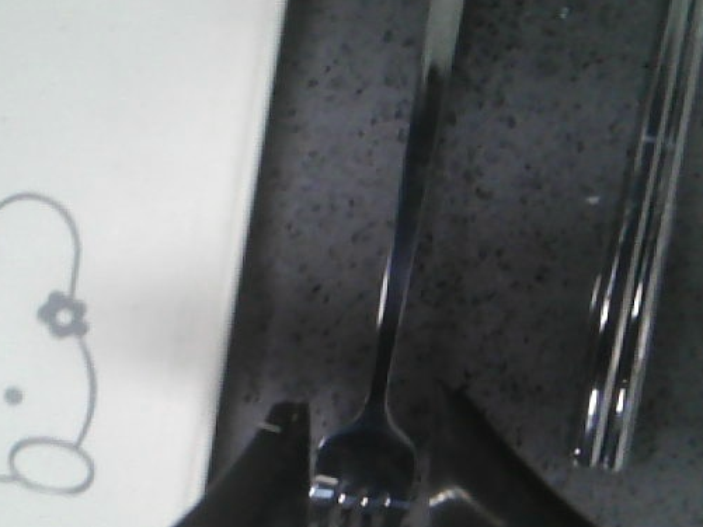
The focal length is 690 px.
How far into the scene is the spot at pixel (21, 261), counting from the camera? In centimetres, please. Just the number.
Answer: 16.8
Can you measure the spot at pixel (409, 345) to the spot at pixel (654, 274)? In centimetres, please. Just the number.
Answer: 6.3
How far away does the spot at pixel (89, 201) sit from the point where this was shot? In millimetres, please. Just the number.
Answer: 166
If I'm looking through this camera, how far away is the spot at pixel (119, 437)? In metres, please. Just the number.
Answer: 0.175
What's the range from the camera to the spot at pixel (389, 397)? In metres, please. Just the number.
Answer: 0.175
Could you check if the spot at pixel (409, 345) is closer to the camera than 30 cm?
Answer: yes
